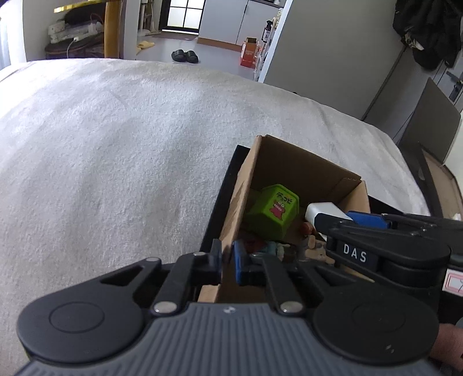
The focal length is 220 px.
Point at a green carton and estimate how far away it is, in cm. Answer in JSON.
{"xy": [269, 218], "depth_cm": 23.1}
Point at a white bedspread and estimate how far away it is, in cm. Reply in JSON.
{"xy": [116, 153], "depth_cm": 30.9}
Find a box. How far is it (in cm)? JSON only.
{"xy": [274, 161], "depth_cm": 26.4}
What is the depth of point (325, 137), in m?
0.499
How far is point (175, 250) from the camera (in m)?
0.240
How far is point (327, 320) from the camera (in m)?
0.050
